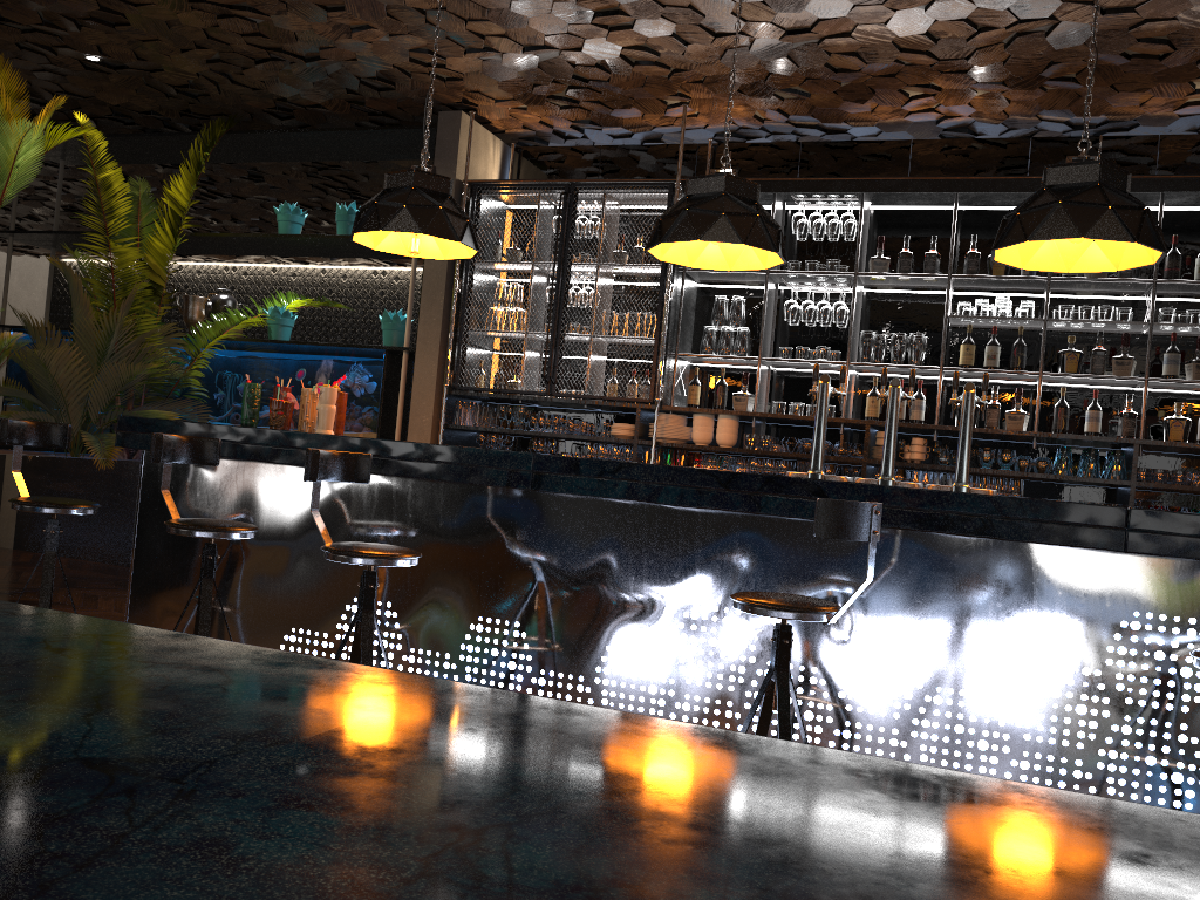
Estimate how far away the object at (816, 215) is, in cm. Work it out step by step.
Endpoints: (817, 195), (817, 239)
Physical size ≈ 28.3 cm
Apparent size = 239 - 195 = 44 px
Focal length ≈ 1040 px
Distance from the camera = focal length × physical size / apparent size = 1040 × 28.3 / 44 = 668.9 cm
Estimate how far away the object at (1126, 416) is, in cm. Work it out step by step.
Endpoints: (1132, 393), (1126, 437)
Physical size ≈ 26.4 cm
Apparent size = √((1132 - 1126)² + (437 - 393)²) = 44 px
Distance from the camera = focal length × physical size / apparent size = 1040 × 26.4 / 44 = 624.0 cm
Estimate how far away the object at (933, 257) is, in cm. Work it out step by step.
Endpoints: (933, 235), (932, 275)
Physical size ≈ 25.1 cm
Apparent size = √((933 - 932)² + (275 - 235)²) = 40 px
Distance from the camera = focal length × physical size / apparent size = 1040 × 25.1 / 40 = 652.6 cm
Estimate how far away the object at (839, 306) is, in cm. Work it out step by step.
Endpoints: (841, 288), (840, 328)
Physical size ≈ 25.6 cm
Apparent size = √((841 - 840)² + (328 - 288)²) = 40 px
Distance from the camera = focal length × physical size / apparent size = 1040 × 25.6 / 40 = 665.6 cm
